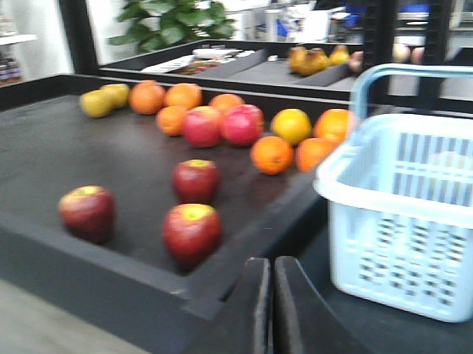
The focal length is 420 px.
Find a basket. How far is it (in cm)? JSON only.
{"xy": [426, 191], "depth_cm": 65.2}
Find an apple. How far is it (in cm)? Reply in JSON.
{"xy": [85, 208], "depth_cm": 58.9}
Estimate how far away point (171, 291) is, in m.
0.420
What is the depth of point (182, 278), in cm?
43.7
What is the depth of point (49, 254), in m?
0.509
